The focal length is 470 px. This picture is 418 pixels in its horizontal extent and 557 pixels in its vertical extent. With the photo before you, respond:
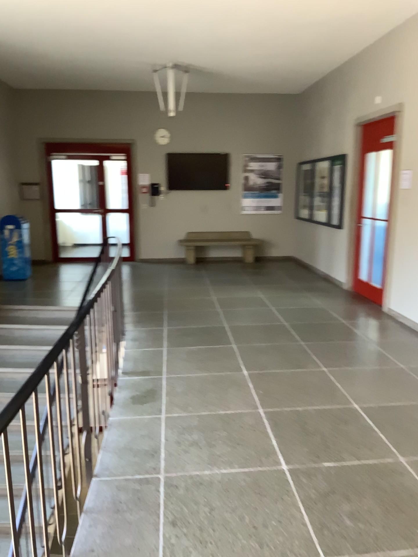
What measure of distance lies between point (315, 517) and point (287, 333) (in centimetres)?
274

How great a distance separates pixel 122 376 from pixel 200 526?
71.7 inches

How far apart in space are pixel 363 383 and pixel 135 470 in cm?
198

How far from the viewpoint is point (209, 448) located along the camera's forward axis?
9.19 feet

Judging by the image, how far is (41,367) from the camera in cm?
183

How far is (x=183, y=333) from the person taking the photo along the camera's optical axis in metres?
4.89

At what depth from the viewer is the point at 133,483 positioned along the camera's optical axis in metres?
2.48

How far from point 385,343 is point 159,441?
270 cm

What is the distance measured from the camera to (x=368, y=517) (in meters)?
2.21

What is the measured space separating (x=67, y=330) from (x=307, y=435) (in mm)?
1654

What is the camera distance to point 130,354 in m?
4.27

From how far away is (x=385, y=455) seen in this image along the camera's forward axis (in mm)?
2730

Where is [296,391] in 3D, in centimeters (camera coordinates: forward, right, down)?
(354, 67, 91)

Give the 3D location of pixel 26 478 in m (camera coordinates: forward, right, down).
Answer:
(1.68, -0.66, 0.75)

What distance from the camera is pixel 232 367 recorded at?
4.01m

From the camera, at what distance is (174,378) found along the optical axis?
379 centimetres

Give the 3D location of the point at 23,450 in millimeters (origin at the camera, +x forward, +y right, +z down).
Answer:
(1679, -663, 642)
